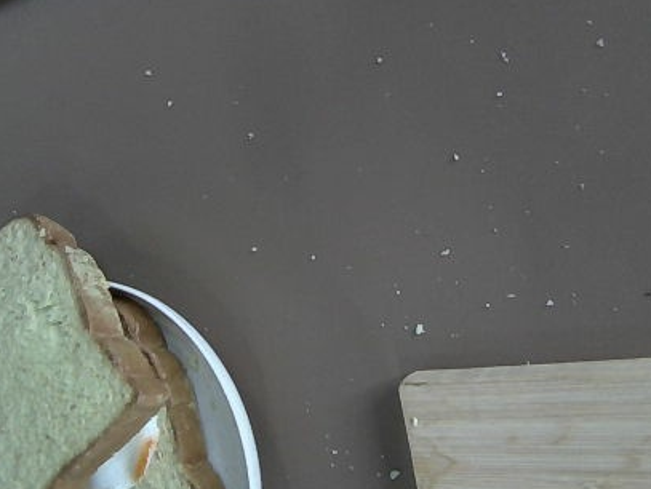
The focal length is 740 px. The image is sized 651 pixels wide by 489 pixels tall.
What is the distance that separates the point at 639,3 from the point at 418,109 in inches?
3.65

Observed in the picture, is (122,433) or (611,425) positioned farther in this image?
(122,433)

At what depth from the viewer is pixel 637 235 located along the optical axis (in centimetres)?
27.7

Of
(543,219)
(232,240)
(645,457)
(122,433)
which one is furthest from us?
(232,240)

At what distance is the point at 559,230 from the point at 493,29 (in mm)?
84

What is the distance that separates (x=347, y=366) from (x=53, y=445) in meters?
0.140

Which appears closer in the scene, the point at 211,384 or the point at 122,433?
the point at 122,433

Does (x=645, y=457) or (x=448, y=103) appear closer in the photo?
(x=645, y=457)

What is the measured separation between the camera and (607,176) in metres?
0.279

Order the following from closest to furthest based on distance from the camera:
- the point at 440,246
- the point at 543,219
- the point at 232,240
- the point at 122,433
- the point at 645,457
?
the point at 645,457
the point at 543,219
the point at 440,246
the point at 122,433
the point at 232,240

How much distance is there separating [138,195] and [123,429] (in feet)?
0.400

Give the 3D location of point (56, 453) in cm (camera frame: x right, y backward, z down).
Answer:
(-12.3, -34.4, 9.5)

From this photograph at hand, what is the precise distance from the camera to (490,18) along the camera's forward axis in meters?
0.291

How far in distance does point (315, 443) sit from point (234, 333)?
6.7 cm

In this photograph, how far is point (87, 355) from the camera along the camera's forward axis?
1.102 feet

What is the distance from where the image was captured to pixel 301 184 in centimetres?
34.3

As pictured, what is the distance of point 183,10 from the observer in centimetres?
36.0

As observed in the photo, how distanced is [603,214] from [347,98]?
0.389ft

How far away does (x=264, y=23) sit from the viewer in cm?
34.0

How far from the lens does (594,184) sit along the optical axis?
0.282m

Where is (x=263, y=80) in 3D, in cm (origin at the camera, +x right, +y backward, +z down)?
(-2.9, -34.4, -7.7)

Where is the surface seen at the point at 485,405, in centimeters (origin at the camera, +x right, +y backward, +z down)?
(6.4, -29.7, 6.4)

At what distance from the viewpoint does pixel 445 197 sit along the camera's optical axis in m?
0.311
